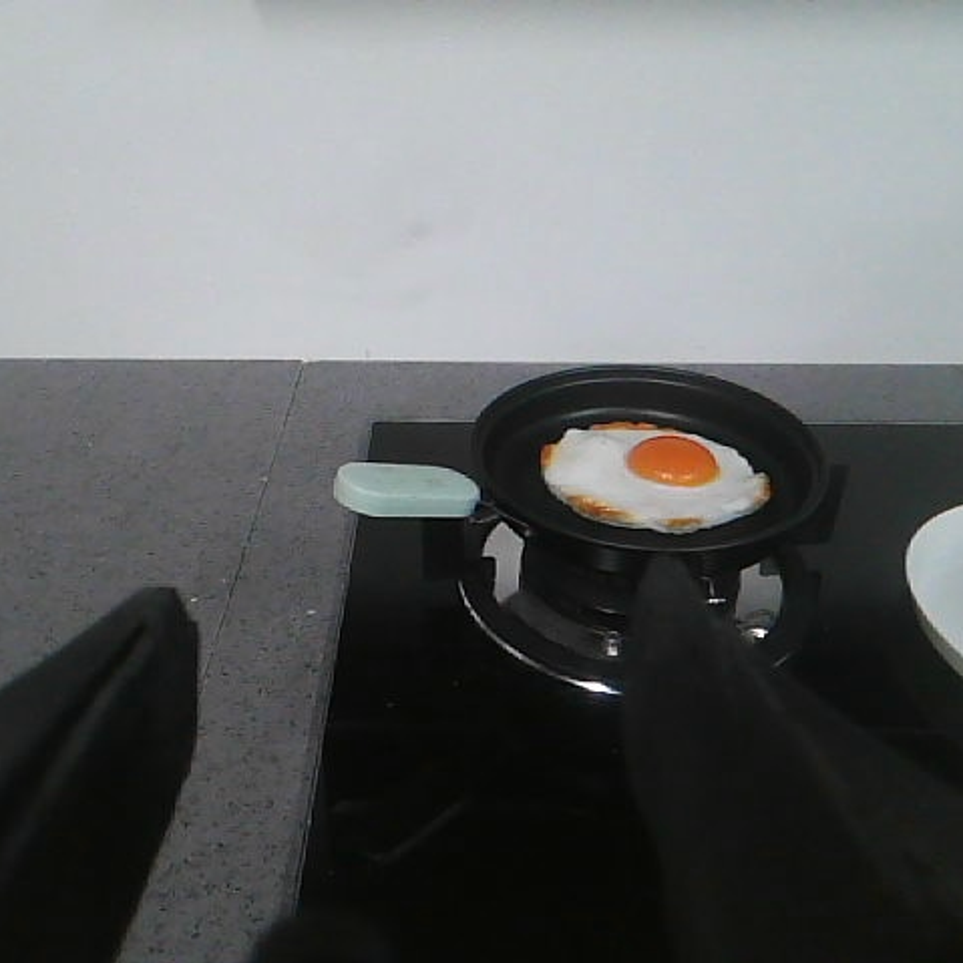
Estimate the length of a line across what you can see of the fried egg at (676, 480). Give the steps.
True size ≈ 10.8 cm
Opposite edges: (542, 463), (771, 492)
Apparent size = sqrt((771 - 542)^2 + (492 - 463)^2) = 231 px
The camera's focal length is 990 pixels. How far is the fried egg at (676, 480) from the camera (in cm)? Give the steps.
Distance = focal length * true size / apparent size = 990 * 10.8 / 231 = 46.3 cm
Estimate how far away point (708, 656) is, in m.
0.105
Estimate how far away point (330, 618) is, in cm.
50.5
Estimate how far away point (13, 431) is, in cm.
67.2
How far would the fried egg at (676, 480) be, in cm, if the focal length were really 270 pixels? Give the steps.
Distance = focal length * true size / apparent size = 270 * 10.8 / 231 = 12.6 cm
